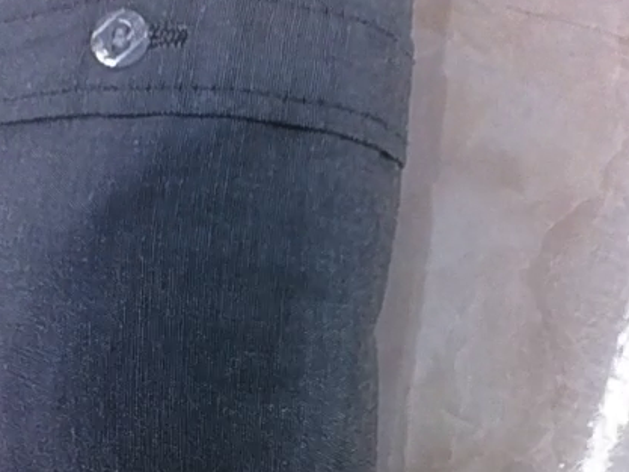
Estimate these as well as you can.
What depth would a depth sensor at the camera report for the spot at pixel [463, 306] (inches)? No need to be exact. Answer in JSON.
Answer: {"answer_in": 5}
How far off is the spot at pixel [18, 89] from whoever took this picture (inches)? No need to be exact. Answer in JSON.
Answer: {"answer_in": 4}
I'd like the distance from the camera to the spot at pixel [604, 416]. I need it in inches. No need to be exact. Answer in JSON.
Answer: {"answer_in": 4}
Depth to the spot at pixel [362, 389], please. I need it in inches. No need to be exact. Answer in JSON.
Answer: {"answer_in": 4}
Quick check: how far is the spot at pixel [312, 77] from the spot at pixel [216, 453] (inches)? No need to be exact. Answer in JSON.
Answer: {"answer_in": 3}
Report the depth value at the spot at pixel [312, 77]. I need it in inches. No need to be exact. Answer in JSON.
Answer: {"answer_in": 4}
